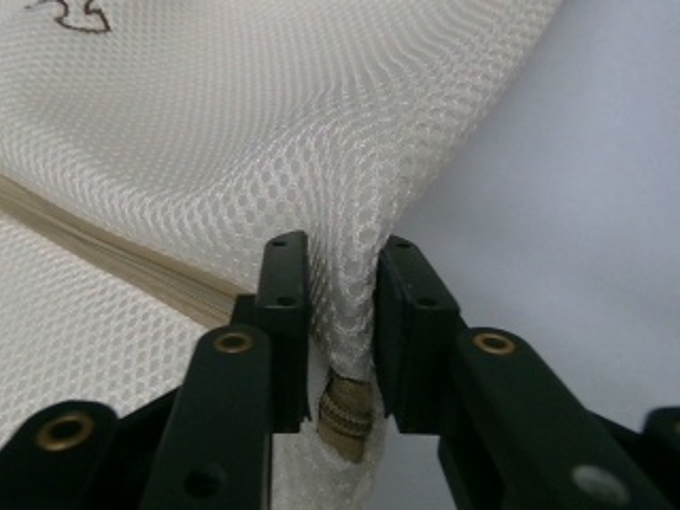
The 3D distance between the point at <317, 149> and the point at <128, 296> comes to 7cm.
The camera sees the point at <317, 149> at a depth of 11cm.
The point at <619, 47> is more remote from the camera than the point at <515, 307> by 3cm.
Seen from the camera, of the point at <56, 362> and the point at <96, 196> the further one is the point at <96, 196>.
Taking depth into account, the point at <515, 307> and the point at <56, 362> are 14cm apart.
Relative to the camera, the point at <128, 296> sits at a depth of 13cm.
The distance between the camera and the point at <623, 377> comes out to 14cm.
